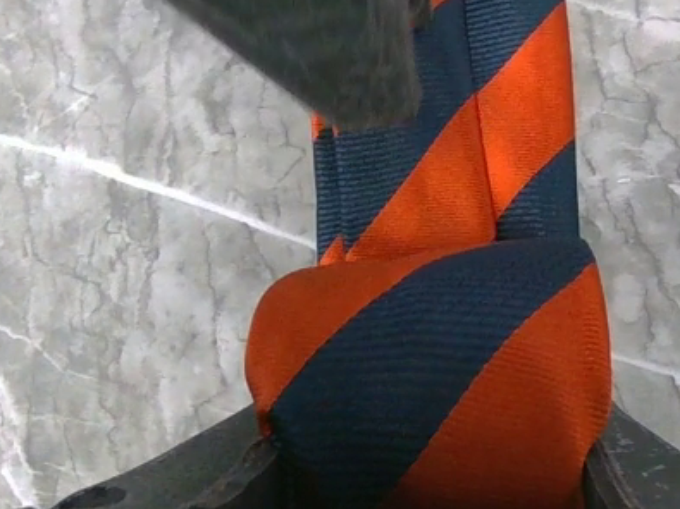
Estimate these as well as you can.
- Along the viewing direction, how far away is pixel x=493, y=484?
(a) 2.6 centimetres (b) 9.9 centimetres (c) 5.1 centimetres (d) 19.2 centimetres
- b
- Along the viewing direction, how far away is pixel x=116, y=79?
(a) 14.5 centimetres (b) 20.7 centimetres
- b
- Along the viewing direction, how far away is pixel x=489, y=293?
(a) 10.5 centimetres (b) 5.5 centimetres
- a
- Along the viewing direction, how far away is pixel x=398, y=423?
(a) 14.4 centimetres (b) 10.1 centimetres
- b
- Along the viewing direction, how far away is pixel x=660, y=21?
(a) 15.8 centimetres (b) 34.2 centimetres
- a
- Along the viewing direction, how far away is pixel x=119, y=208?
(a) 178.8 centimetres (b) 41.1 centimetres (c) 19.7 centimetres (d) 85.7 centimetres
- c
